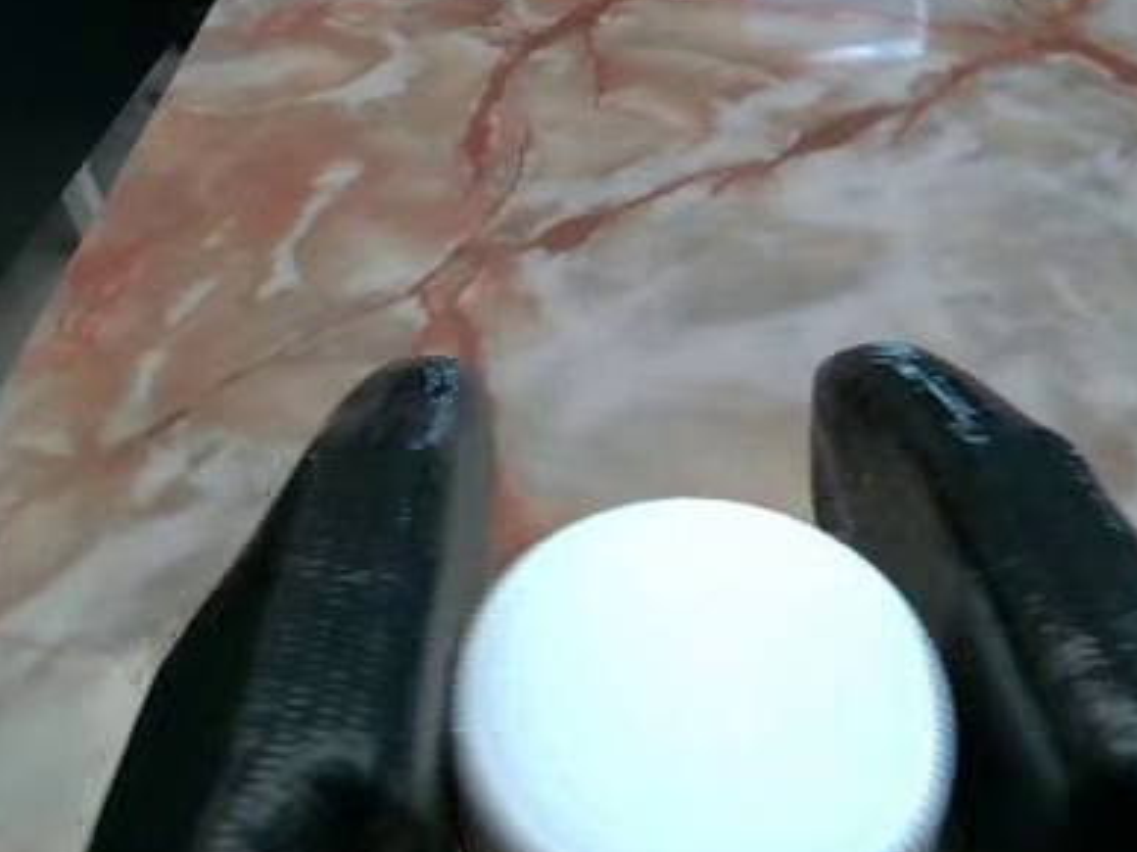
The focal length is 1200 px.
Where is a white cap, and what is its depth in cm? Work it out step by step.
Location: (706, 703)
Edge pixels: (456, 756), (950, 756)
Apparent size = 950 - 456 = 494 px
Physical size ≈ 2.6 cm
Depth = focal length · physical size / apparent size = 1200 · 2.6 / 494 = 6.3 cm
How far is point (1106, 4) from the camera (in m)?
0.417
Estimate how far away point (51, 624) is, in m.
0.265
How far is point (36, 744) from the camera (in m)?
0.240
